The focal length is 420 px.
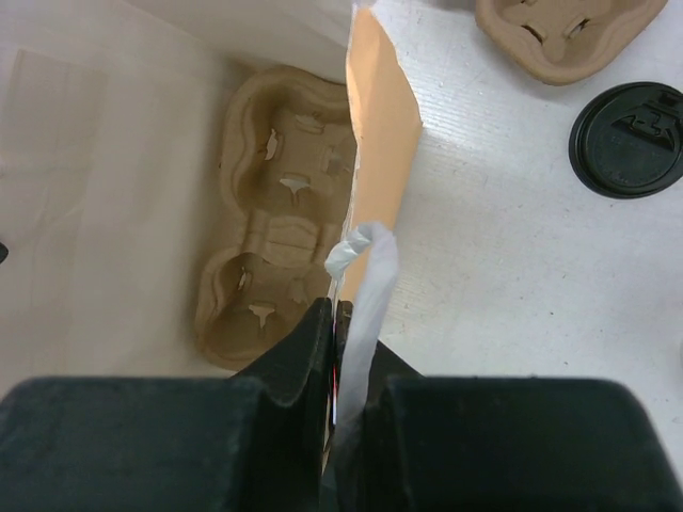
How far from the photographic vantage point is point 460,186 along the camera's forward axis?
1.213ft

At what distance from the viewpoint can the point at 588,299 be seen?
1.191 ft

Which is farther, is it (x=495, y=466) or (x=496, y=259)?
(x=496, y=259)

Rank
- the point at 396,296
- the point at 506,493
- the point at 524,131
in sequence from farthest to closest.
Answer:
1. the point at 396,296
2. the point at 524,131
3. the point at 506,493

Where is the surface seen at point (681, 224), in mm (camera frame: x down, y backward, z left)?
(-24, -336, -277)

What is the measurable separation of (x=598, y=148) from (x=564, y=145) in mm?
26

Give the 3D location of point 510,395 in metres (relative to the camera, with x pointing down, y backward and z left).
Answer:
(0.011, -0.033, -0.014)

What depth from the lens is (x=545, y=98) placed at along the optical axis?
13.45 inches

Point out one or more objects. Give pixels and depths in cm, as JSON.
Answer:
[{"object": "flat black lid", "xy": [630, 125], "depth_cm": 32.1}]

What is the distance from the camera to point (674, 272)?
1.128 ft

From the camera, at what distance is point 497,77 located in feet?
1.14

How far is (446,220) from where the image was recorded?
37.8cm

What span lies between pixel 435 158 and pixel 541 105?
0.09 m

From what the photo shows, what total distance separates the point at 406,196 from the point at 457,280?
90 millimetres

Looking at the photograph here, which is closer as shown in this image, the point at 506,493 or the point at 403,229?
the point at 506,493

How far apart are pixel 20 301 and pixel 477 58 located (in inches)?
14.11

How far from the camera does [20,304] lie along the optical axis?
200 mm

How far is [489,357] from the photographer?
39.2 centimetres
